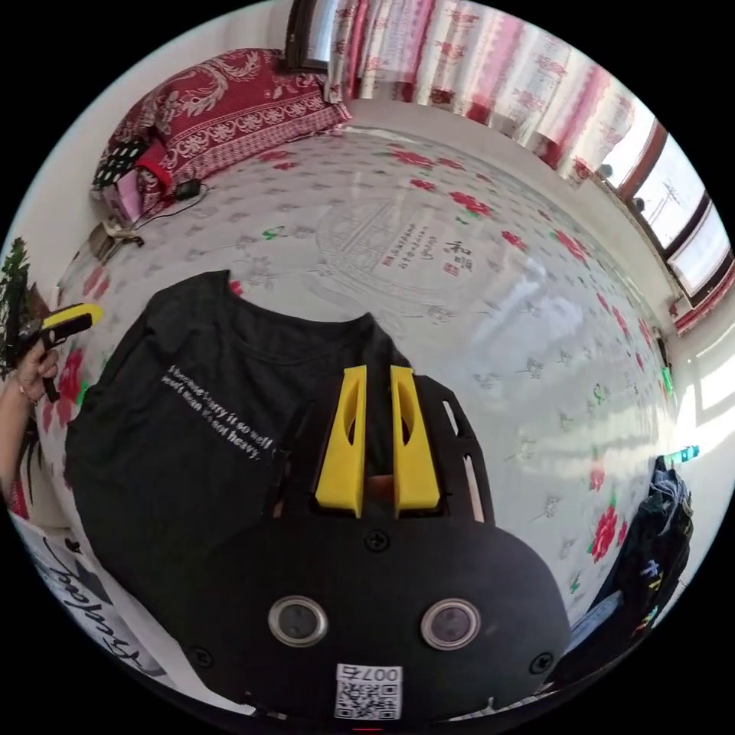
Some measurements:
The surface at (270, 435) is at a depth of 10 inches.
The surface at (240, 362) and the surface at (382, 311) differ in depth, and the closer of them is the surface at (240, 362).
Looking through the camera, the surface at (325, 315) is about 12 inches away.
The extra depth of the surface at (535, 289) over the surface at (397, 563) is 15 inches.
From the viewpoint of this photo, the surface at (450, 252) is 16 inches away.
